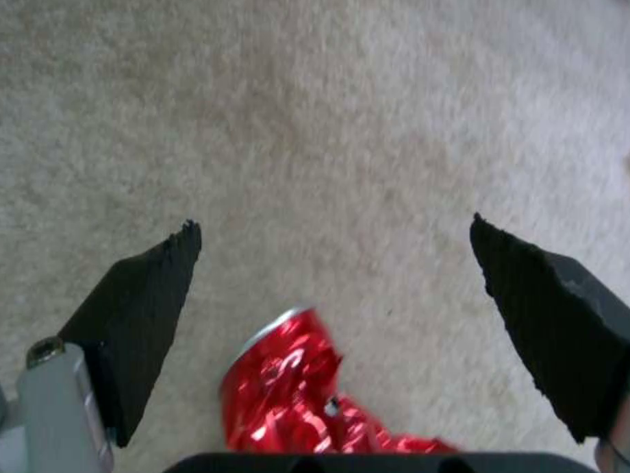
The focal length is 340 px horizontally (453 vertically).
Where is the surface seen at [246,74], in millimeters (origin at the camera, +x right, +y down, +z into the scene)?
(-49, -88, 239)

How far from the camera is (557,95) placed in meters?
0.430

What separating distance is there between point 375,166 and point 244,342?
5.77 inches

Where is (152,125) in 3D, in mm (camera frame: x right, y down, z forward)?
(-96, -49, 197)

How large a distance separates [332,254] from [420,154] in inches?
4.90

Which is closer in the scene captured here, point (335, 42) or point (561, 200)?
point (335, 42)

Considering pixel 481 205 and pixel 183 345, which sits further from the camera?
pixel 481 205

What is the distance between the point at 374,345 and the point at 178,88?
0.572ft

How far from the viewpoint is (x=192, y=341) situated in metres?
0.168

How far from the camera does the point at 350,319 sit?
0.683 feet

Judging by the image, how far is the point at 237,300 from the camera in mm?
183

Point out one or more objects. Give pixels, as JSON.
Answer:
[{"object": "crushed red can", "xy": [290, 393]}]

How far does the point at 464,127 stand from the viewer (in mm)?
332

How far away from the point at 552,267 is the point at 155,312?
105 millimetres

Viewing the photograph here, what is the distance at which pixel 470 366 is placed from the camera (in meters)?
0.231

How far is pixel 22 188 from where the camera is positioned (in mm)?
160

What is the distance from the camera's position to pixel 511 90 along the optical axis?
39.0cm

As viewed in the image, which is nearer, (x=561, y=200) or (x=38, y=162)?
(x=38, y=162)
